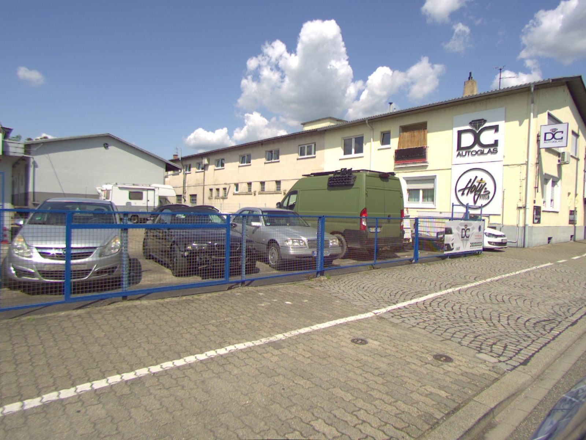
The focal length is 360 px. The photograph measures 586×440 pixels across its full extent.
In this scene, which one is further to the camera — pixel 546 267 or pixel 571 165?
pixel 571 165

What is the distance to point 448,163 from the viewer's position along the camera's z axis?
1997 cm

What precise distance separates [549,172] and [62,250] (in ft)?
68.3

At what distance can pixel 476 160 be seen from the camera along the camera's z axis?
18.8 meters

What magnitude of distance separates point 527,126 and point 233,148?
25158 mm

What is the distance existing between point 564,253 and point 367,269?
431 inches

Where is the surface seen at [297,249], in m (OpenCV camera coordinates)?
(0.09, 0.64, 8.23)

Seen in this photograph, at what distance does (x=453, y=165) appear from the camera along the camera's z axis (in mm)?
19697

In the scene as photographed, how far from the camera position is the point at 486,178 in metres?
18.5

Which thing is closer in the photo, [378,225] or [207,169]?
[378,225]

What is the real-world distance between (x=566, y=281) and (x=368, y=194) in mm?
4880

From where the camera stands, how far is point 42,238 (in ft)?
17.0

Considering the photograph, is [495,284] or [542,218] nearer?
[495,284]

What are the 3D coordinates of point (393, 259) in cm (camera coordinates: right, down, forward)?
(299, 111, 1090)

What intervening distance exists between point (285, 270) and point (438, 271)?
3712 mm

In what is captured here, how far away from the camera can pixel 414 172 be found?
21.4 metres

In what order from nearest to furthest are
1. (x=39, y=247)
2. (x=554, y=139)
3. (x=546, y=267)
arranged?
(x=39, y=247) → (x=546, y=267) → (x=554, y=139)

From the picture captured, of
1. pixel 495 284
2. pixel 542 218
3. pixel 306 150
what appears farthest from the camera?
pixel 306 150

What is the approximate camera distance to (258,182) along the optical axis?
32.7 metres

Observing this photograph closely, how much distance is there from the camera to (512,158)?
17660 millimetres

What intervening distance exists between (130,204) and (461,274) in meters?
23.1

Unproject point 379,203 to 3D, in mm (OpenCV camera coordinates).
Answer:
(2485, -453, 10585)

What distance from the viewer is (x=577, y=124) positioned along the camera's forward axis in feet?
71.1
